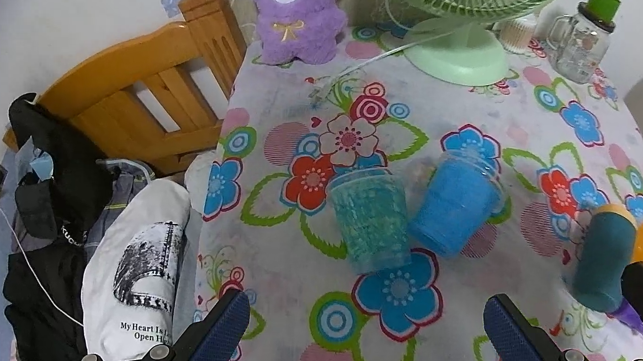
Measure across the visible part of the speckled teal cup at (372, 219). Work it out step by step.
Real size ~ 5.9 cm
Endpoints: (338, 226), (407, 213)
Apparent size = sqrt((407 - 338)**2 + (226 - 213)**2) = 70 px
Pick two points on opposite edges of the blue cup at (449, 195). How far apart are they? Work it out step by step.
Real size ~ 6.3 cm
Endpoints: (428, 183), (489, 218)
Apparent size = sqrt((489 - 428)**2 + (218 - 183)**2) = 70 px
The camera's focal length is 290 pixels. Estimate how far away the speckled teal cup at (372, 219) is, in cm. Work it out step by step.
Distance from the camera = focal length * real size / apparent size = 290 * 5.9 / 70 = 24.4 cm
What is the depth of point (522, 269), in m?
0.265
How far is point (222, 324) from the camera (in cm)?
8.5
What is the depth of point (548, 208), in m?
0.290
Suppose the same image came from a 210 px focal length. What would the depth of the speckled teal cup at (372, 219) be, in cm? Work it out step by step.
Distance from the camera = focal length * real size / apparent size = 210 * 5.9 / 70 = 17.7 cm
